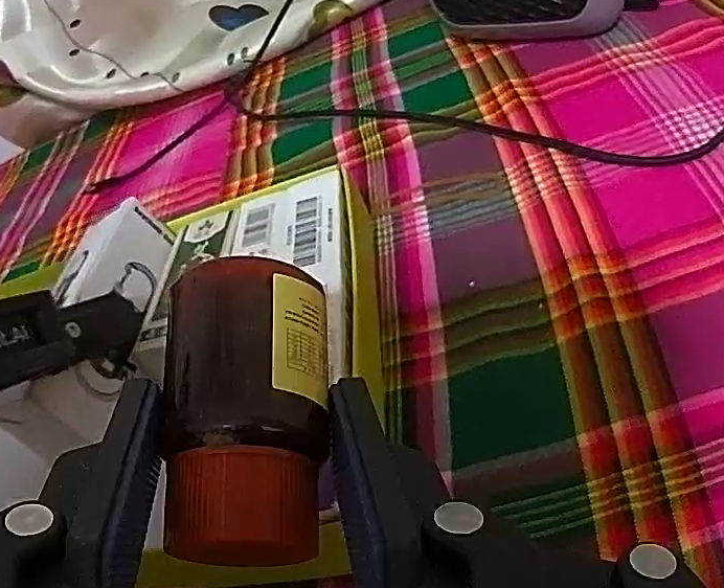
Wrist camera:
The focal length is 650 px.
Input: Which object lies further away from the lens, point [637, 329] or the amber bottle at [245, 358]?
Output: point [637, 329]
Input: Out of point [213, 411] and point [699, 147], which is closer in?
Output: point [213, 411]
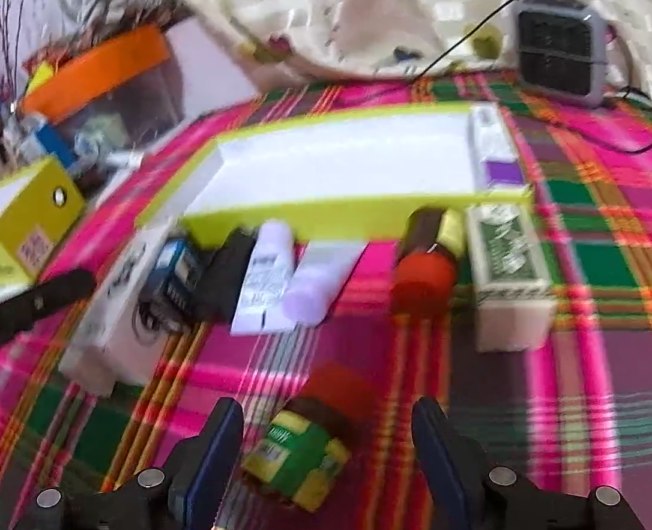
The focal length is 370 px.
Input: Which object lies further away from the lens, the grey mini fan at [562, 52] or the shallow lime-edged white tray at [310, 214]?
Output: grey mini fan
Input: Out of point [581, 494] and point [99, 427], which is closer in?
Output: point [581, 494]
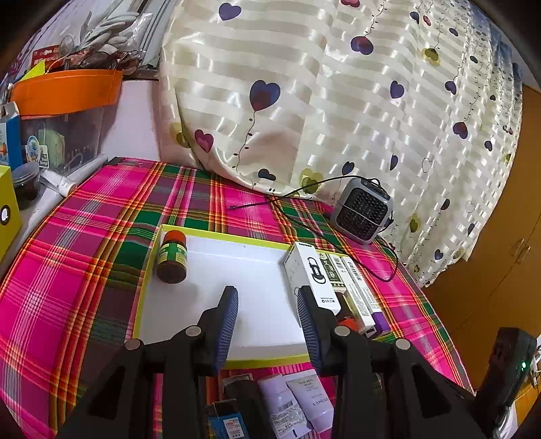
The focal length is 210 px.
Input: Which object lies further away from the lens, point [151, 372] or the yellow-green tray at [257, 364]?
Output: yellow-green tray at [257, 364]
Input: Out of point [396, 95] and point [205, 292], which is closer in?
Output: point [205, 292]
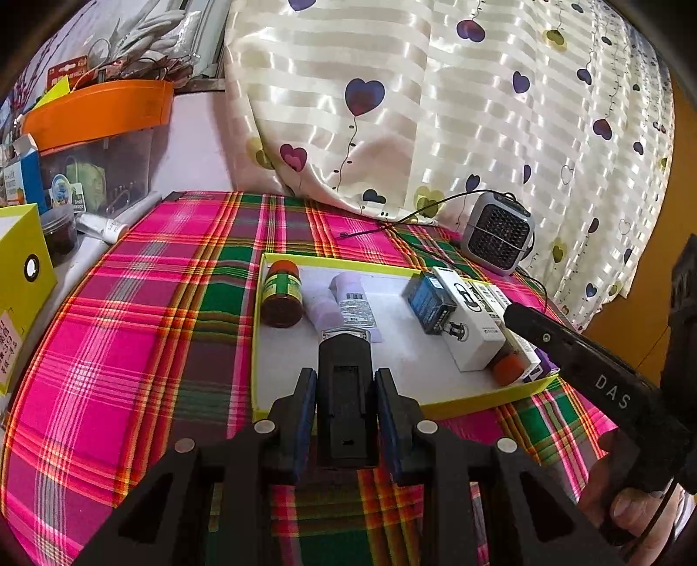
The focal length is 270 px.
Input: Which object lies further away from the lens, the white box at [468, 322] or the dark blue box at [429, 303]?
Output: dark blue box
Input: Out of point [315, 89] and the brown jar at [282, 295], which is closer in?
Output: brown jar at [282, 295]
